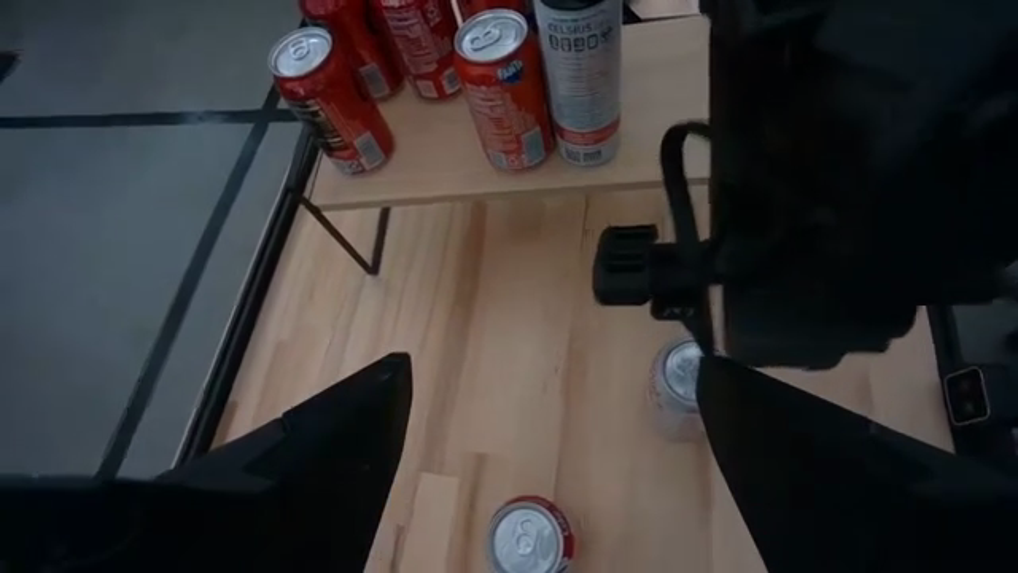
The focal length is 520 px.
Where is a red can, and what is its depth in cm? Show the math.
Position in the image: (411, 31)
Edges: (399, 54), (455, 28)
Size in pixels = √((455 − 399)² + (54 − 28)²) = 62 px
Actual size ≈ 5.6 cm
Depth = focal length × actual size / size in pixels = 520 × 5.6 / 62 = 47.0 cm
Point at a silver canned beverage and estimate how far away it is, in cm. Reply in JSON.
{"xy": [676, 363], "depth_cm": 38.9}
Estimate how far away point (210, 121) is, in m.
2.090
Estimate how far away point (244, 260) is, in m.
1.746
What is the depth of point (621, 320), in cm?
53.9
